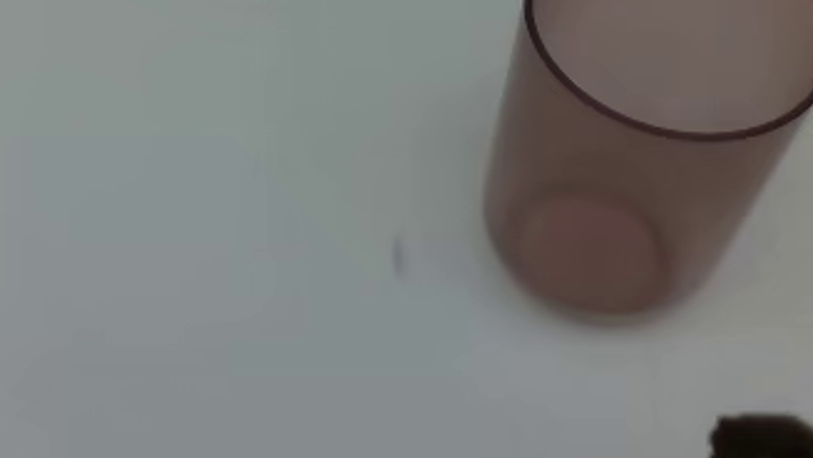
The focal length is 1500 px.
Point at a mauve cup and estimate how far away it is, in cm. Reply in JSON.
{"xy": [672, 60], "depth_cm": 37.7}
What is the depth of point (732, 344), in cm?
40.1
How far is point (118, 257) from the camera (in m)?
0.41
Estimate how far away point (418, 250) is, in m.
0.42
